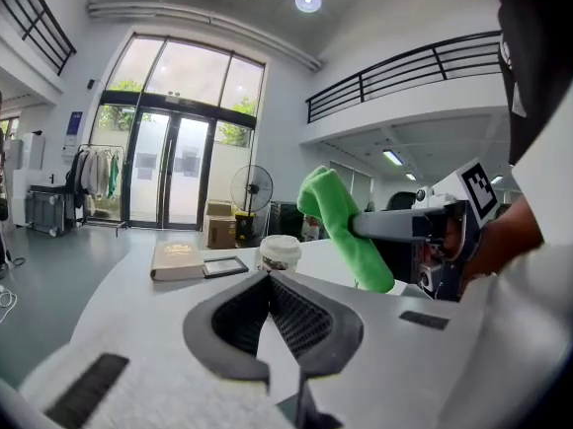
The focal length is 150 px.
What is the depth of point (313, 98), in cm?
343.6
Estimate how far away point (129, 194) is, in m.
2.319
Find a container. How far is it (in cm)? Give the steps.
Location: (280, 252)
Opposite edges: (259, 251), (302, 253)
Apparent size = √((302 - 259)² + (253 - 251)²) = 43 px
Actual size ≈ 8.5 cm
Depth = focal length · actual size / apparent size = 150 · 8.5 / 43 = 29.7 cm
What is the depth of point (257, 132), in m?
3.191
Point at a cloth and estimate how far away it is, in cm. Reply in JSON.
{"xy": [341, 227], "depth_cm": 14.4}
